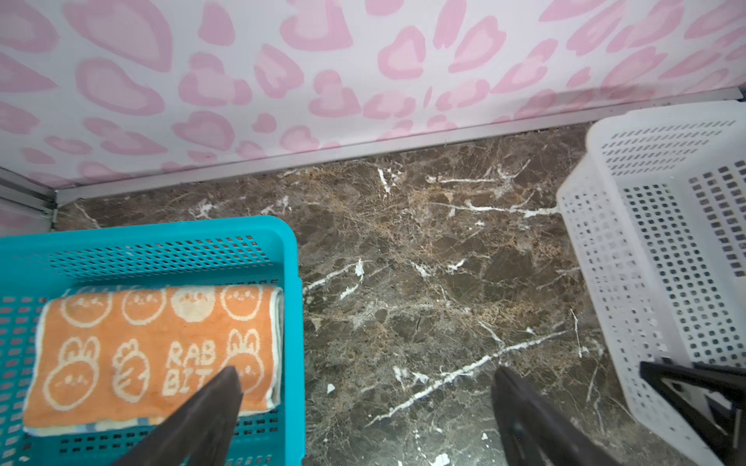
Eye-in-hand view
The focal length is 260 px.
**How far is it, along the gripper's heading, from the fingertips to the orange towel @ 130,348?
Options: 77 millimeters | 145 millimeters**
145 millimeters

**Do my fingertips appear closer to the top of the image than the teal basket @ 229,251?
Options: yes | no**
no

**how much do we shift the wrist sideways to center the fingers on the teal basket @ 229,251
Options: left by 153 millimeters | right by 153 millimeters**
left by 153 millimeters

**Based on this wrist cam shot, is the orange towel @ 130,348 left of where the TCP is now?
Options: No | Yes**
Yes

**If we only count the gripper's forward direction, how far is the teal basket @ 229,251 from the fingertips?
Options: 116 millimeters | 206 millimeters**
206 millimeters

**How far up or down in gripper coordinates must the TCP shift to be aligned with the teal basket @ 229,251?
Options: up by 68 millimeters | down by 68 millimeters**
down by 68 millimeters

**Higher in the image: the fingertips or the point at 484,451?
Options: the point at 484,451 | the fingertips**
the fingertips

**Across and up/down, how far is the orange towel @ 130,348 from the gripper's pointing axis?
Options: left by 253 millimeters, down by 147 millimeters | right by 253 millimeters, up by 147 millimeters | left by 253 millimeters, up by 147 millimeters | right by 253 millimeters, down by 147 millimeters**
left by 253 millimeters, down by 147 millimeters

